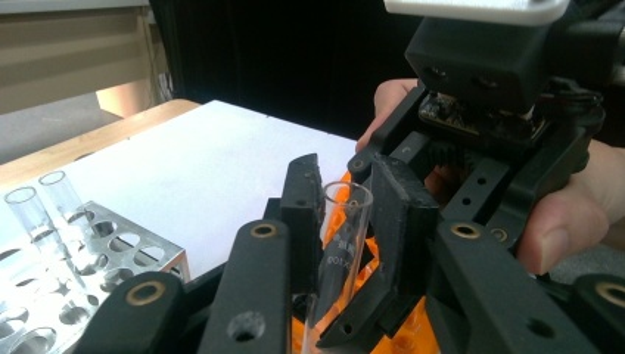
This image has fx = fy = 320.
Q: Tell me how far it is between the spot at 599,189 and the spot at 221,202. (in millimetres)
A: Approximately 338mm.
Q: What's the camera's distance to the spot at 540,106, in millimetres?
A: I'd estimate 116mm.
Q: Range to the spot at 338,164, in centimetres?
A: Maybe 47.2cm.
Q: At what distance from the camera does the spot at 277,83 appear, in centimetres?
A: 131.5cm.
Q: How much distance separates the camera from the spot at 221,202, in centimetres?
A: Maybe 38.2cm.
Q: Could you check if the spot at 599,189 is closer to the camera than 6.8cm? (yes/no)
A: No
